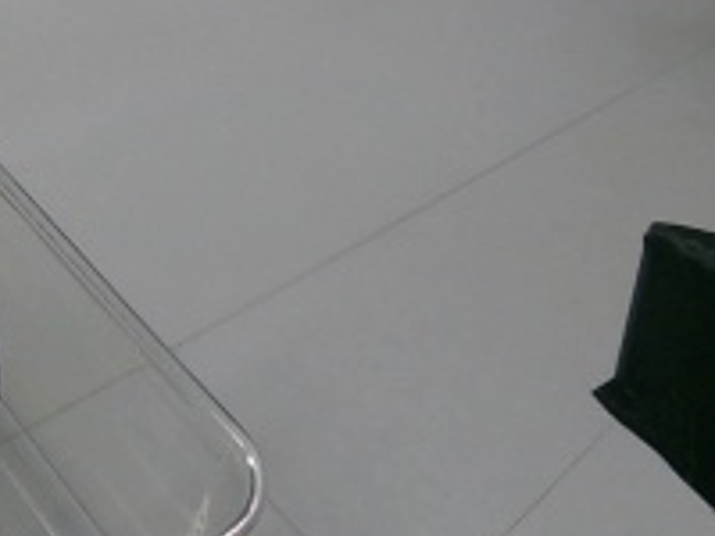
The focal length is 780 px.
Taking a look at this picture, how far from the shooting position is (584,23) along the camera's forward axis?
421 mm

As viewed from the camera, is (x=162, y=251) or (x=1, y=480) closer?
(x=1, y=480)

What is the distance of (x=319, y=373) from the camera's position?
0.693 feet

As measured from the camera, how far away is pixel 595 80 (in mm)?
379

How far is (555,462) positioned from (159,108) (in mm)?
177

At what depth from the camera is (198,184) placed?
9.93 inches

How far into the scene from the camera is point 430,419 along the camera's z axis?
8.31 inches

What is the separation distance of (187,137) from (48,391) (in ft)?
0.38

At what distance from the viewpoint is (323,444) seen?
0.639ft

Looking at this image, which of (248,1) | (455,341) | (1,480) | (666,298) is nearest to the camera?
(666,298)

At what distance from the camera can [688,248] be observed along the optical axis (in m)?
0.09

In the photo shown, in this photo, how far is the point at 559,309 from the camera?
0.847 feet

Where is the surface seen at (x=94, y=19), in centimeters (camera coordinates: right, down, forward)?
(-10.5, -9.9, 30.6)

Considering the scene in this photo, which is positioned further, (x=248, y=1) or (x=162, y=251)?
(x=248, y=1)

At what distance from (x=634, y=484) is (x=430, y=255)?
0.09m

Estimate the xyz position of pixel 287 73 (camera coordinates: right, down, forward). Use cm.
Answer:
(-2.9, -7.7, 31.4)

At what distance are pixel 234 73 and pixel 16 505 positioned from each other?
0.20 m

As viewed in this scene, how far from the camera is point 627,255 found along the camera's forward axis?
11.36 inches

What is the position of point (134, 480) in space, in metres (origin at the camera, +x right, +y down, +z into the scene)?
(-0.052, 0.049, 0.172)

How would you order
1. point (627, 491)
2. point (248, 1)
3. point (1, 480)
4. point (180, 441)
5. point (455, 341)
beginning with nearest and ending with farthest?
point (1, 480) → point (180, 441) → point (627, 491) → point (455, 341) → point (248, 1)

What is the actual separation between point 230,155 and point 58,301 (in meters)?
0.09

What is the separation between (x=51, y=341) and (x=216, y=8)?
194mm

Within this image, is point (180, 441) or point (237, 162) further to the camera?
point (237, 162)
